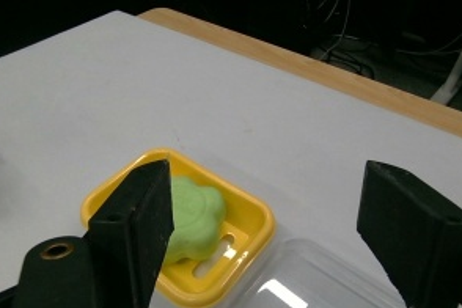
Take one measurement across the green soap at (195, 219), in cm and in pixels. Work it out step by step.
True size ≈ 5.1 cm
Opposite edges: (192, 258), (199, 186)
Size in the image = √((199 − 192)² + (258 − 186)²) = 72 px
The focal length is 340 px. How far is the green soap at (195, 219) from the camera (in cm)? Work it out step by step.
Depth = focal length × true size / size in the image = 340 × 5.1 / 72 = 24.1 cm
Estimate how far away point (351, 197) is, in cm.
29.7
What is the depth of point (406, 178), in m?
0.088
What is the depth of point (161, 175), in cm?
9.1
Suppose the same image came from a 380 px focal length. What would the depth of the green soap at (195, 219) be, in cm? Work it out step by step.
Depth = focal length × true size / size in the image = 380 × 5.1 / 72 = 26.9 cm
